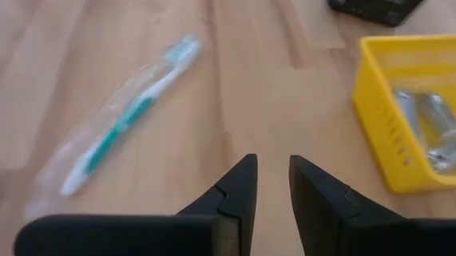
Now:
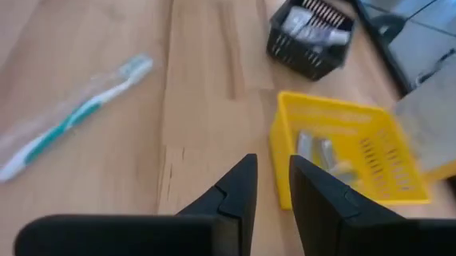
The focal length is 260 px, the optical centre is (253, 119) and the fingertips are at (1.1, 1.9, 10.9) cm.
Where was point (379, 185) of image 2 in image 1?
out of view
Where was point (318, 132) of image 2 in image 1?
[421, 85]
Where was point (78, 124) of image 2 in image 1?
[133, 124]
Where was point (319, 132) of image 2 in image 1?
[423, 85]
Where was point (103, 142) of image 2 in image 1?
[161, 139]
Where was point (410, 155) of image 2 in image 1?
out of view
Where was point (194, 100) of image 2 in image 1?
[252, 75]
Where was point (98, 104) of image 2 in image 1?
[150, 98]
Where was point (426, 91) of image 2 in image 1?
out of view
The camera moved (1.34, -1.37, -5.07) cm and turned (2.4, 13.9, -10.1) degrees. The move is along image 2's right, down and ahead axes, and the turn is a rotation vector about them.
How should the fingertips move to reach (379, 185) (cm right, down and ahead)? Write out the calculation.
Match in image 1: out of view, so can't triangulate
Depth ≈ 29.8 cm
Right of the camera ≈ 14.6 cm
Down from the camera ≈ 7.6 cm
From the fingertips = (right, down, depth) - fingertips = (14.6, 7.6, 29.8) - (1.1, 1.9, 10.9) = (13.5, 5.7, 18.9) cm
Between the fingers? no
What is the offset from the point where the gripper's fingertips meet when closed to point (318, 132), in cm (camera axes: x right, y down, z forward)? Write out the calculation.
Match in image 1: (421, 85)
Lens distortion: small
With the camera's turn undone = (421, 85) rotated by (-2.4, -13.9, 10.1) degrees = (344, 121)
Disparity in x = 344 - 318 = 26 px
Pixels from centre = 344 - 253 = 91 px
Depth = (focal length × move right - pixels from centre × move ahead) / disparity = (260 × 1.34 - 91 × (-5.07)) / 26 = (348.4 - (-461.37)) / 26 = 809.77 / 26 = 31.1 cm
Right of the camera = (x - centre x) × depth / focal length = (318 - 253) × 31.1 / 260 = 7.8 cm
Down from the camera = (y - centre y) × depth / focal length = (132 - 119) × 31.1 / 260 = 1.6 cm
From the fingertips = (right, down, depth) - fingertips = (7.8, 1.6, 31.1) - (1.1, 1.9, 10.9) = (6.7, -0.3, 20.2) cm
Between the fingers? no
